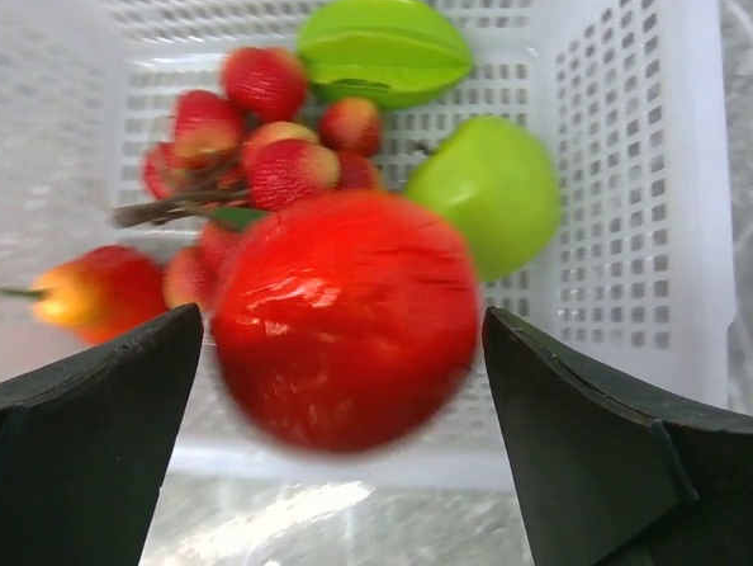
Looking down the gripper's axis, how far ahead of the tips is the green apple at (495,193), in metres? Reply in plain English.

Counting only the direction the gripper points, the green apple at (495,193) is ahead of the jaw tips by 0.084 metres.

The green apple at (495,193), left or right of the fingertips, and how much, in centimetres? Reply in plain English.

The lateral shift required before the jaws line up with the green apple at (495,193) is 6.6 centimetres right.

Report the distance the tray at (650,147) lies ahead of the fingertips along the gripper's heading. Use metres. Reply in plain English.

The approach-axis offset between the TCP and the tray at (650,147) is 0.089 metres.

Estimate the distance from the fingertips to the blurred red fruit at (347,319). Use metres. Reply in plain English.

From the end effector fingertips to the blurred red fruit at (347,319) it is 0.025 metres.

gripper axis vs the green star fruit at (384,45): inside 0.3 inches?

No

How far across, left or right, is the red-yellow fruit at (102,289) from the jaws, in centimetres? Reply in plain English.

To line the gripper up with the red-yellow fruit at (102,289), it needs to move 12.3 centimetres left.

